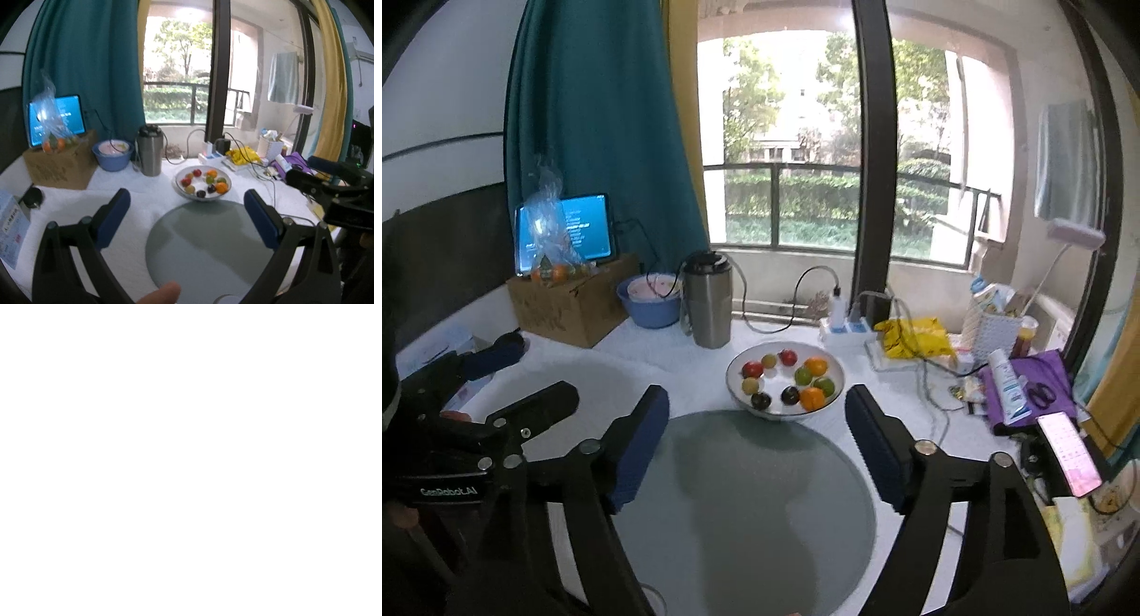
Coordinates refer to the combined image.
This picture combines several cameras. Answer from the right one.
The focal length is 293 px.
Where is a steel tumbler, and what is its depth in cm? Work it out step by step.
Pixel: (708, 304)
Endpoints: (705, 250), (707, 349)
Size in pixels = √((707 - 705)² + (349 - 250)²) = 99 px
Real size ≈ 17.9 cm
Depth = focal length × real size / size in pixels = 293 × 17.9 / 99 = 53.0 cm
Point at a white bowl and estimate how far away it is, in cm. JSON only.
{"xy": [776, 379], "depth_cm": 45.0}
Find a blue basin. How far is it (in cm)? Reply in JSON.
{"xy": [650, 304], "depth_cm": 53.8}
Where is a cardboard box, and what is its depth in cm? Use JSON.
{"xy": [572, 304], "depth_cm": 46.3}
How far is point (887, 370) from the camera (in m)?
0.459
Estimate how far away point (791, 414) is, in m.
0.348
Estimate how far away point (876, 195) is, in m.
0.515
